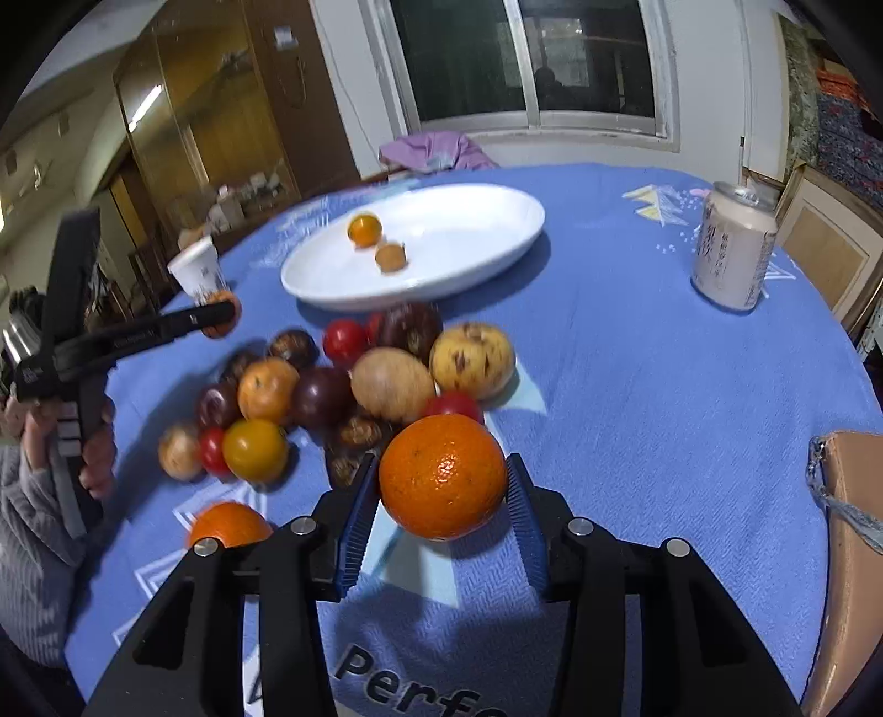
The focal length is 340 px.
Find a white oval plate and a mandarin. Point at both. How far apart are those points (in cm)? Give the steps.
White oval plate: pixel (461, 235), depth ≈ 32.8 cm
Mandarin: pixel (442, 469), depth ≈ 10.3 cm
Gap in the image plane ≈ 17.4 cm
Depth gap = 32.8 − 10.3 = 22.5 cm
Total distance = √(gap in the image plane² + depth gap²) = √(17.4² + 22.5²) = 28.4 cm
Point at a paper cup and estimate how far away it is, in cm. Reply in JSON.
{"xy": [194, 267], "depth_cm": 32.5}
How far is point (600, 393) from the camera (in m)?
0.173
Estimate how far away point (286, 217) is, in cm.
59.4
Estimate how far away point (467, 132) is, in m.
1.200
